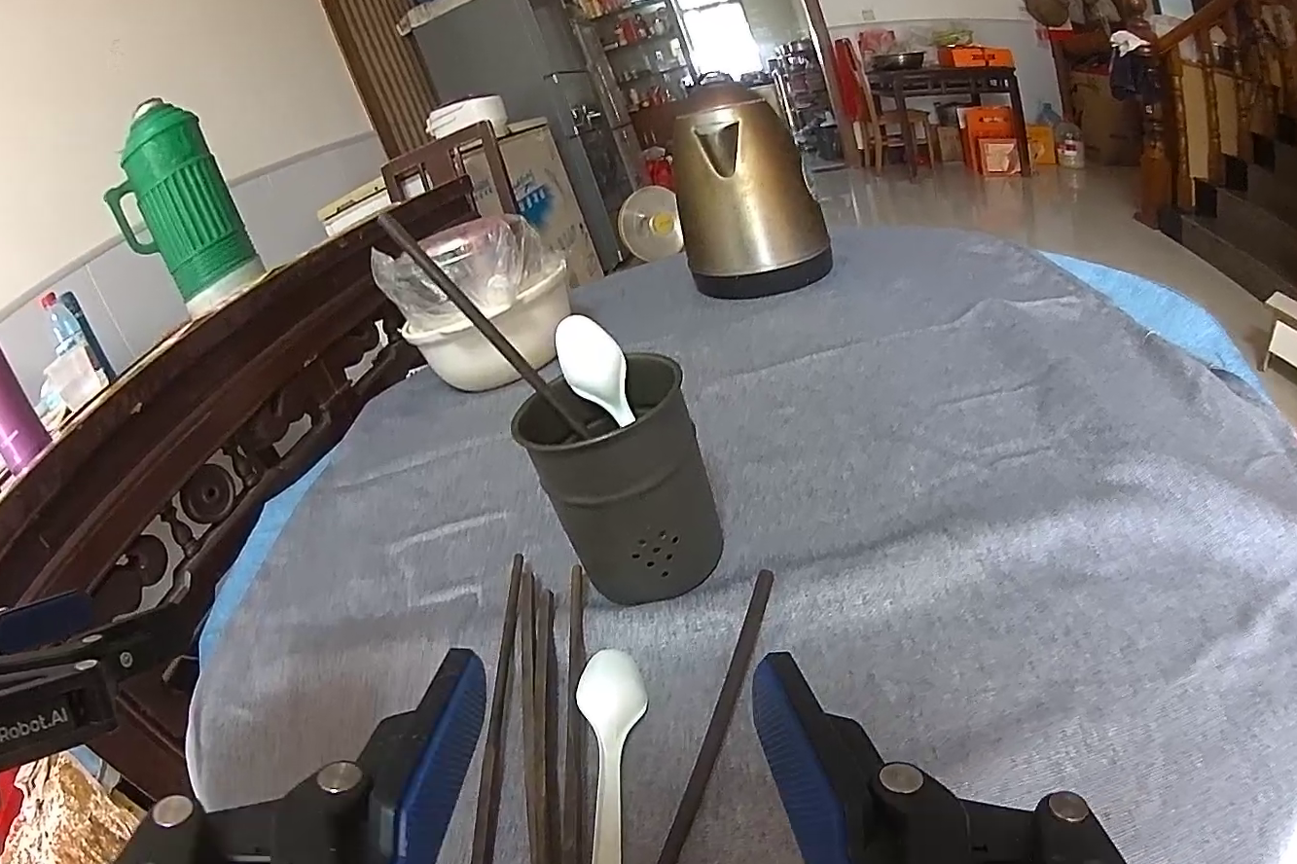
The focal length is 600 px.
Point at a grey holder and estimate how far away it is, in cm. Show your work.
Pixel: (633, 504)
Endpoints: (557, 516), (700, 454)
Size in the image = sqrt((700 - 557)**2 + (516 - 454)**2) = 156 px
True size ~ 7.0 cm
Distance from the camera = focal length * true size / size in the image = 600 * 7.0 / 156 = 26.9 cm
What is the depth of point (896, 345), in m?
0.41
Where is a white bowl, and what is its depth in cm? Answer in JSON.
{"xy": [460, 354], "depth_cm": 53.8}
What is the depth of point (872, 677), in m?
0.22
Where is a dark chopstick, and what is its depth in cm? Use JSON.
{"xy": [714, 737], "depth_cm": 22.3}
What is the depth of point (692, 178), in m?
0.52
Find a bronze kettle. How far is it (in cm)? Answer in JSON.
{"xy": [752, 223], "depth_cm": 51.5}
